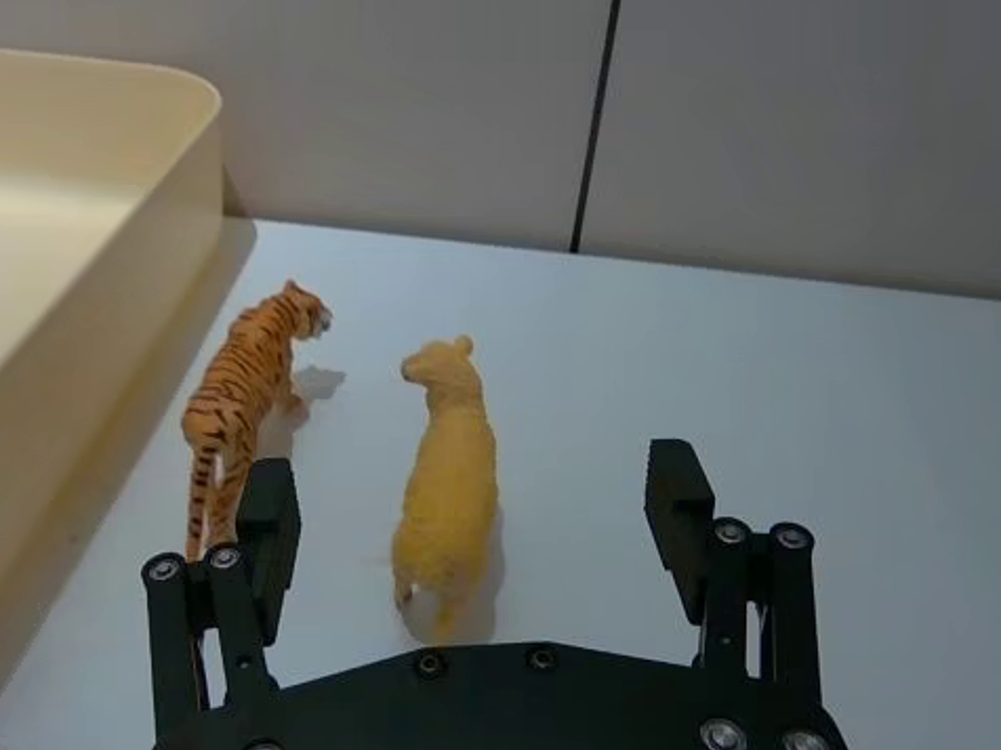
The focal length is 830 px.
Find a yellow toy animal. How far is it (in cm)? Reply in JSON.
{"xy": [446, 498], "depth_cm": 23.5}
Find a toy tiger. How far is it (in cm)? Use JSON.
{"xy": [249, 393], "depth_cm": 27.2}
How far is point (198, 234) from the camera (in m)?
0.381
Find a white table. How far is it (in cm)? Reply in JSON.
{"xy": [877, 425], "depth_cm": 35.2}
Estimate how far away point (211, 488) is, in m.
0.259
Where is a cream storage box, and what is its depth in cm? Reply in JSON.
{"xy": [97, 87], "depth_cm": 41.4}
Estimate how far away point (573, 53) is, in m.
0.381
